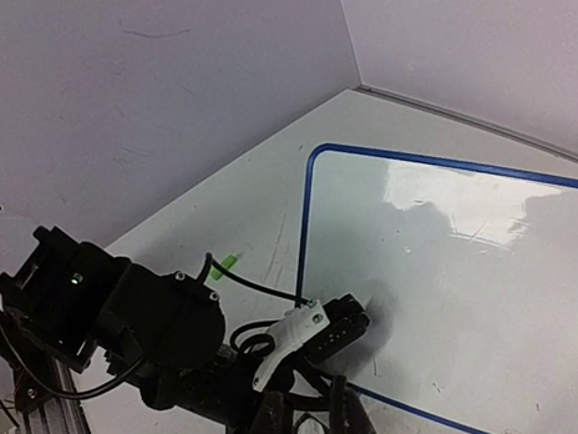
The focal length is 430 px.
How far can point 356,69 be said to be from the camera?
90.4cm

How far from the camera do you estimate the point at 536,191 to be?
0.249m

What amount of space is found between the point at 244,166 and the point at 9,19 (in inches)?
18.88

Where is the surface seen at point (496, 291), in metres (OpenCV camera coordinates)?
(0.147, 0.054, 0.278)

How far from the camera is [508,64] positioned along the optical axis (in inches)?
22.38

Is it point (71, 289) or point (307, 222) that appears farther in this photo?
point (307, 222)

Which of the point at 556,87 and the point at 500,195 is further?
the point at 556,87

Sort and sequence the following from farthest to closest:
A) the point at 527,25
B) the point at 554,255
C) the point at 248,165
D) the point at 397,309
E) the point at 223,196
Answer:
the point at 248,165, the point at 223,196, the point at 527,25, the point at 397,309, the point at 554,255

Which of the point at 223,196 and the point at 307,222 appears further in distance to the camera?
the point at 223,196

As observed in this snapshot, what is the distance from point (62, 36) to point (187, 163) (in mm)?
321

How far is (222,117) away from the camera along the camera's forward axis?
773mm

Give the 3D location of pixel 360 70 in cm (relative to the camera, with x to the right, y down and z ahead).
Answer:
(15.7, -32.2, 89.7)

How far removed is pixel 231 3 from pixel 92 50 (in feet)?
0.839

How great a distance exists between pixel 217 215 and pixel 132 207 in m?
0.179

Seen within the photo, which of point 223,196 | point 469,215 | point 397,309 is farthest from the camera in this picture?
point 223,196

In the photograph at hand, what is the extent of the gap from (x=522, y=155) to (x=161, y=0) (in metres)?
0.618

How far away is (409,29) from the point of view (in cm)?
69.9

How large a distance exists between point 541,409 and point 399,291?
150 millimetres

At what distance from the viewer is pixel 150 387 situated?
0.271 m

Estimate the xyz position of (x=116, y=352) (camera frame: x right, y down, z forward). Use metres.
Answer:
(-0.108, 0.085, 0.245)

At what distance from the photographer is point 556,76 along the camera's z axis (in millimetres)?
507

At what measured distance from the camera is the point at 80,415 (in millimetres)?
457

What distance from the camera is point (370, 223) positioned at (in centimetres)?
33.2
